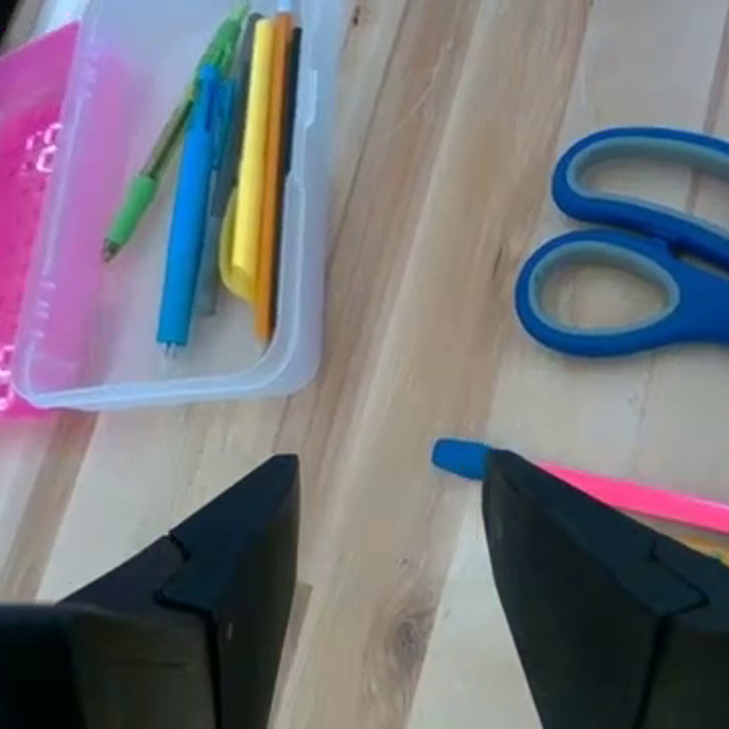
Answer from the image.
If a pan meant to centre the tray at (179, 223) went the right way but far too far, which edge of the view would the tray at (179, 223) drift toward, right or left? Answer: right
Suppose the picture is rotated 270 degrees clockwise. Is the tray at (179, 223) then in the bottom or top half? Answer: bottom
